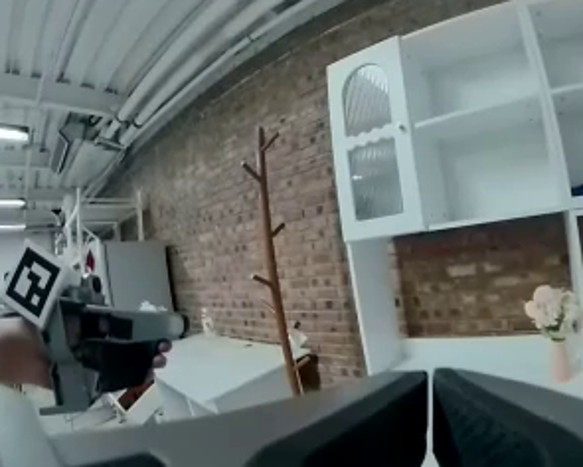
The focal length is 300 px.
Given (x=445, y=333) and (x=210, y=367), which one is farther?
(x=210, y=367)

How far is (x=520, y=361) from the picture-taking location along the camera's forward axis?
0.755m

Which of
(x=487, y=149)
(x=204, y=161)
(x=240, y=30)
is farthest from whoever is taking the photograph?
(x=204, y=161)

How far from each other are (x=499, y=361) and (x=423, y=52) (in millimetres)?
1136

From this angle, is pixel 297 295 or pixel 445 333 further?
pixel 297 295

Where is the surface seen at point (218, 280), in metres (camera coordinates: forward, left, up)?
(2.201, 0.509, -0.314)

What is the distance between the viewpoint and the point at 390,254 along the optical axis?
1224mm

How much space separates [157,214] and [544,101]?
307.6 centimetres

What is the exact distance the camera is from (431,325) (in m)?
1.099

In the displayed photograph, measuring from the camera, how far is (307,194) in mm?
1567

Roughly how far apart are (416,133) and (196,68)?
1.750 m

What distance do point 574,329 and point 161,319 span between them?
0.897 meters

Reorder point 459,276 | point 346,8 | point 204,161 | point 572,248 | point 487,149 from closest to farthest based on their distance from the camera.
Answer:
point 572,248 → point 487,149 → point 459,276 → point 346,8 → point 204,161

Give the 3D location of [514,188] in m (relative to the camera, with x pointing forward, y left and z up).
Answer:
(0.774, -0.708, 0.149)

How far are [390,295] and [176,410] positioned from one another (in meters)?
1.316

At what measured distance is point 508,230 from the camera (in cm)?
85.9

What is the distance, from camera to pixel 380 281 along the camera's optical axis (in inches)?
42.60

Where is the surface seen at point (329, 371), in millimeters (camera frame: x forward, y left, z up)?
(1521, -156, -716)

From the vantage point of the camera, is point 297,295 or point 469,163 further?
point 297,295

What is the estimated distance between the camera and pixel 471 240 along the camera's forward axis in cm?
96.6

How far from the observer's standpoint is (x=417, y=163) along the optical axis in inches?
32.05

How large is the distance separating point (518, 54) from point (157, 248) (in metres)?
2.698

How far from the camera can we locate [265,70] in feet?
6.040
